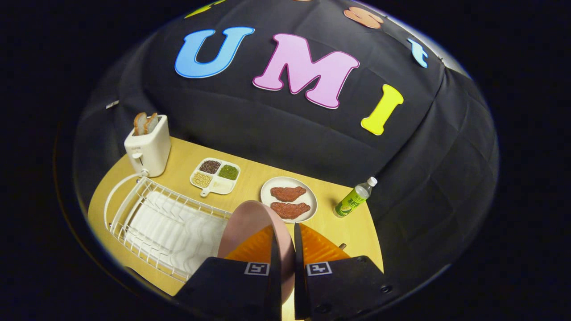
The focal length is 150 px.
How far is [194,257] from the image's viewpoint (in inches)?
8.68

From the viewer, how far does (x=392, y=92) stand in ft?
1.51

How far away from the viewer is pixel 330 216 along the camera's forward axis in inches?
18.40

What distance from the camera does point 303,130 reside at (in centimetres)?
58.4

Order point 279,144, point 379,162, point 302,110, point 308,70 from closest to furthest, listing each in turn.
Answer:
point 308,70 < point 302,110 < point 279,144 < point 379,162

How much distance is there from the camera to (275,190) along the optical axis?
0.47 metres

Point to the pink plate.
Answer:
(247, 223)

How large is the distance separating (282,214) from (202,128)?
506 mm

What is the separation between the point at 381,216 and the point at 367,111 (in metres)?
0.74

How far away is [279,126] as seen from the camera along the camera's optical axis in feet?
1.84

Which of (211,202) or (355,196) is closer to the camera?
(211,202)

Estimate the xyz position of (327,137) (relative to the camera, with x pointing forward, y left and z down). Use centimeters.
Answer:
(61.6, -17.0, -14.3)

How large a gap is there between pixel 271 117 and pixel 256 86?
0.498 feet

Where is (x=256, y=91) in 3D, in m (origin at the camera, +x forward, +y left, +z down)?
(0.457, 0.118, -0.315)

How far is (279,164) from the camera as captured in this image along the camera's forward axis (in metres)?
0.69

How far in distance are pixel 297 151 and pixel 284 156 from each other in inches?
2.42

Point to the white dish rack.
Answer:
(133, 209)

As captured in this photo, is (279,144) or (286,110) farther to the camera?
(279,144)

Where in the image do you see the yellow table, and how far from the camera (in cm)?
(357, 227), 45.2 cm

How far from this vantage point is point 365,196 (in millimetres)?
402
